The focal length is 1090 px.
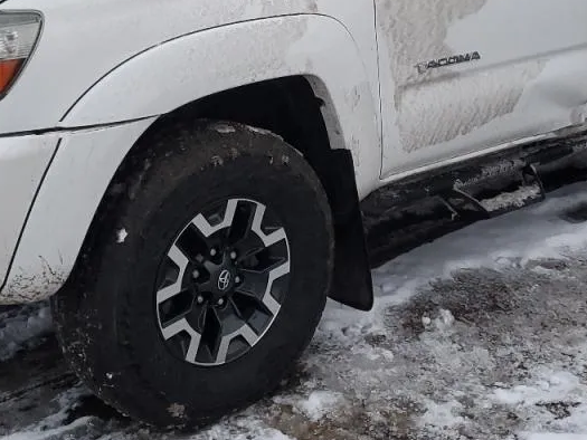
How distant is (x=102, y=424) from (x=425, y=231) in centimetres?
151

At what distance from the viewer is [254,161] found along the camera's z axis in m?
3.01

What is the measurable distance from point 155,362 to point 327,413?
57cm

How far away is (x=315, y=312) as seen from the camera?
10.8ft

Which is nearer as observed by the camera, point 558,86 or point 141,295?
point 141,295

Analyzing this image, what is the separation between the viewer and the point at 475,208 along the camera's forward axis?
3842mm

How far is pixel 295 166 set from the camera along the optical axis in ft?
10.3

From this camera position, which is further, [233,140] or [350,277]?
[350,277]

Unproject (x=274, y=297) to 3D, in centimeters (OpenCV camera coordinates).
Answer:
(-5, 22, 320)

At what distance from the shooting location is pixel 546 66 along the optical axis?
3874 mm

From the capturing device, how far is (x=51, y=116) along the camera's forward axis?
265cm

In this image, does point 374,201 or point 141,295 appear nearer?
point 141,295

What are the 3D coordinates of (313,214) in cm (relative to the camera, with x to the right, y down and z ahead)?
(6, -2, 319)

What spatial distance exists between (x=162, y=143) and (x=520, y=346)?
147 cm

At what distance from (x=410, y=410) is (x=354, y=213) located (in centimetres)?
61

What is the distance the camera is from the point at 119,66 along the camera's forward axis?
273 cm

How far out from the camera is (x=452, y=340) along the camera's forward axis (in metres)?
3.70

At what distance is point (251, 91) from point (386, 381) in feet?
3.26

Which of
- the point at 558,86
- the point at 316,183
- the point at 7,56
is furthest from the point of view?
the point at 558,86

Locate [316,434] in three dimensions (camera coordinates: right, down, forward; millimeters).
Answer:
(67, 596, 3128)

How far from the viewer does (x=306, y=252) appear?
323cm

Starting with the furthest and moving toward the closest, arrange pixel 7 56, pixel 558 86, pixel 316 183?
pixel 558 86
pixel 316 183
pixel 7 56

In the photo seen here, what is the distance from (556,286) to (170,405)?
5.76 feet
